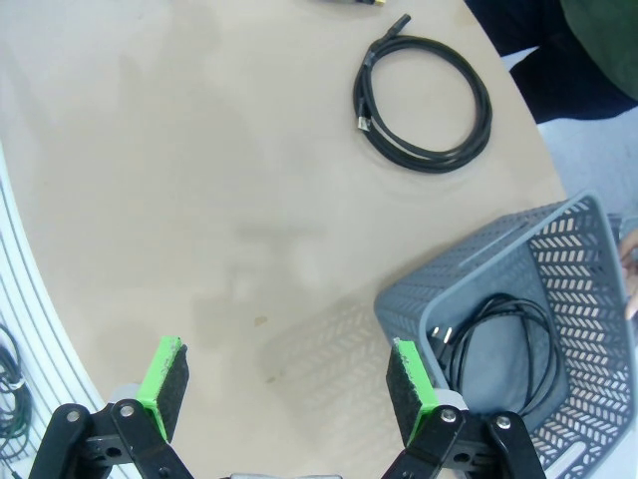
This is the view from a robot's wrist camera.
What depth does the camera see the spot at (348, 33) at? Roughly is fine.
Estimated at 14 in.

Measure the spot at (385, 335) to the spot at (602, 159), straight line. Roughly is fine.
Looks like 76 in.

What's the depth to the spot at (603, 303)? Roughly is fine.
12 in.

